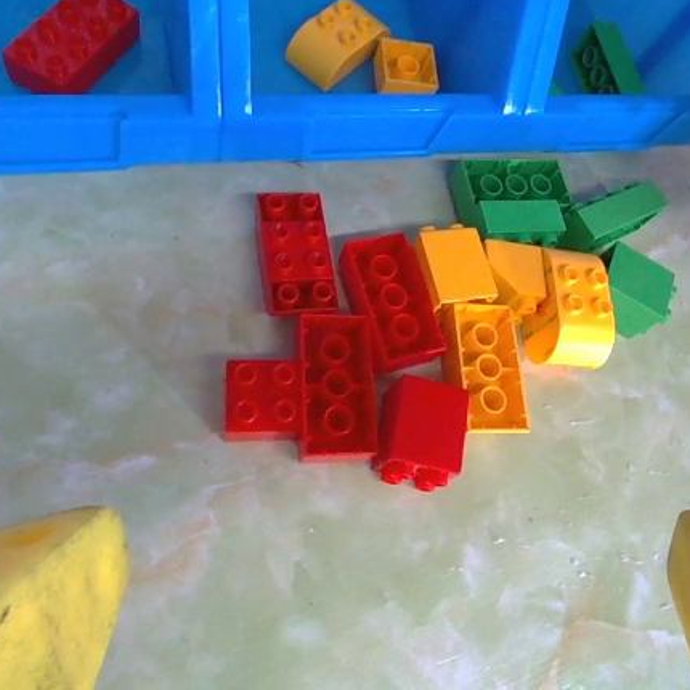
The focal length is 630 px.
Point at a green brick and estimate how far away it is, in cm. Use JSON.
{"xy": [641, 281], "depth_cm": 33.8}
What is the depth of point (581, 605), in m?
0.291
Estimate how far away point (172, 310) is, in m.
0.291
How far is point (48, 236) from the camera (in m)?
0.287
